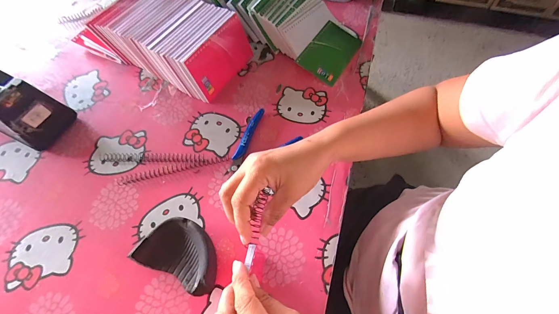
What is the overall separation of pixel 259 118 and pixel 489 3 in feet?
6.334

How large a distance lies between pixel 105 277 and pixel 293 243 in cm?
23.3

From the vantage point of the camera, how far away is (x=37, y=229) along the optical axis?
349 millimetres

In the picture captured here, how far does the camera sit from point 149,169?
1.250 ft

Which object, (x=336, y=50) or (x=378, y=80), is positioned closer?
(x=336, y=50)

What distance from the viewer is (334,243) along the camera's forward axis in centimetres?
33.7

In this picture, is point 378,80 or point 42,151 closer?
point 42,151

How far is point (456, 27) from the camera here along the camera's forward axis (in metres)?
1.745

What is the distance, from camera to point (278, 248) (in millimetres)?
335

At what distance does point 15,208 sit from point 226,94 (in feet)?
1.099

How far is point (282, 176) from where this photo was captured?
0.826 ft

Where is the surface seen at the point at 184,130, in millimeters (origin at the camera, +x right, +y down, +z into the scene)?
(-149, -42, 417)

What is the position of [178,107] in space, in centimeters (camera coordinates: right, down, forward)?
(-16.7, -8.3, 43.8)

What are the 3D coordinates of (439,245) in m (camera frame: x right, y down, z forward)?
(0.160, 0.089, 0.266)

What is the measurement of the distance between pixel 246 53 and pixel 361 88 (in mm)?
213

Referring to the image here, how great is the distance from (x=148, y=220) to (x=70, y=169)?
15.3 centimetres

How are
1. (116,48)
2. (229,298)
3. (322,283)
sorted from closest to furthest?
(229,298), (322,283), (116,48)

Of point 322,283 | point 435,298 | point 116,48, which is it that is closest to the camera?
point 435,298

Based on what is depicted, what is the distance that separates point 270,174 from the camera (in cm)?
24.8

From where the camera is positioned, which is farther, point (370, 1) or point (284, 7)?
point (370, 1)

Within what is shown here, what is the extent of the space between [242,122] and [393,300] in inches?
12.43

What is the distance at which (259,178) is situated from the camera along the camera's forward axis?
244 mm

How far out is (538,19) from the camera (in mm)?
1625
